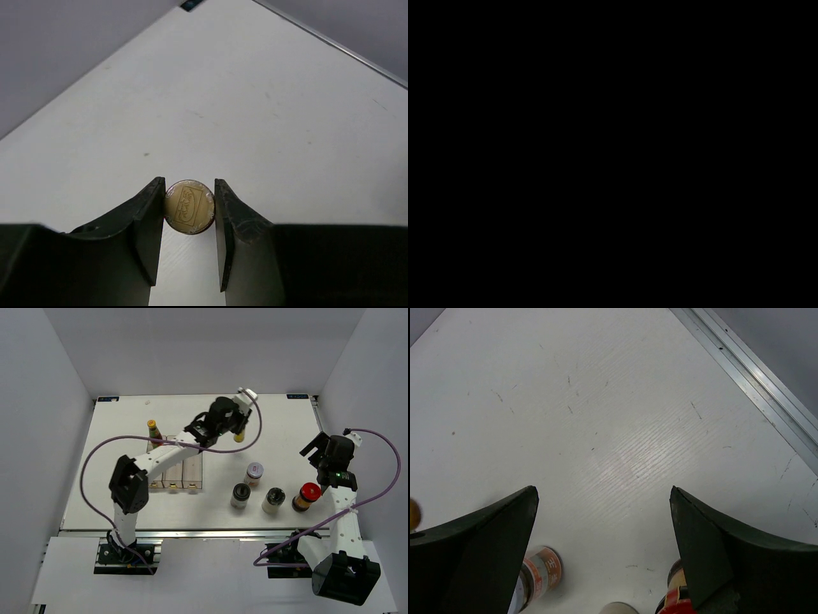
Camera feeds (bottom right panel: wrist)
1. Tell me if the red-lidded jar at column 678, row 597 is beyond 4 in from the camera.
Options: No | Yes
Yes
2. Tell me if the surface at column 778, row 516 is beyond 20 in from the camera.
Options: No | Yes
No
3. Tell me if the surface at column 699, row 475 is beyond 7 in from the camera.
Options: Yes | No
Yes
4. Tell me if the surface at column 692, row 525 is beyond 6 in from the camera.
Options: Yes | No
No
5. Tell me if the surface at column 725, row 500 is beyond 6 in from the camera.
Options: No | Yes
Yes
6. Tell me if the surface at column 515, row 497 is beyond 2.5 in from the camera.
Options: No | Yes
Yes
